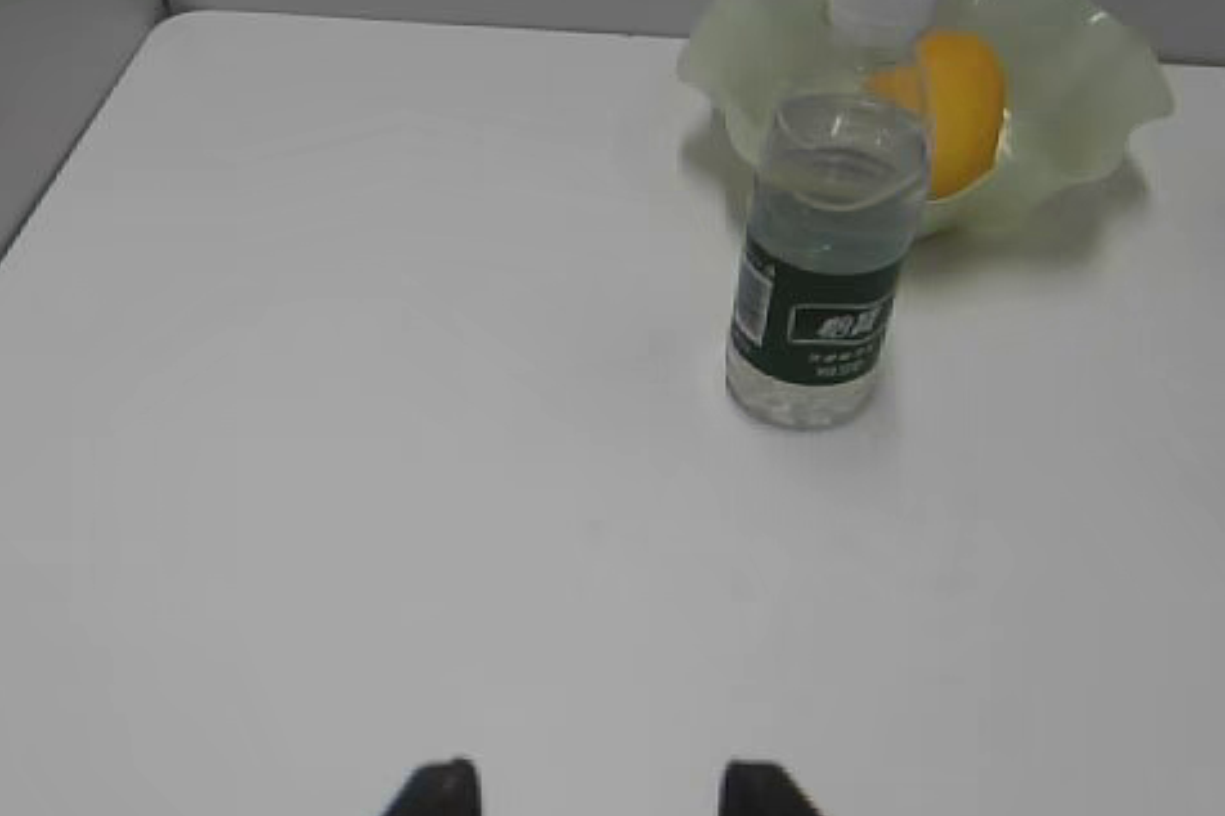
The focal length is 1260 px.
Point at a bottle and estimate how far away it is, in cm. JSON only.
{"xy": [842, 173], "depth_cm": 41.6}
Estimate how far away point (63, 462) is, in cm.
47.7
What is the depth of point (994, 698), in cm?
41.0
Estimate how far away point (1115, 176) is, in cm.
61.0
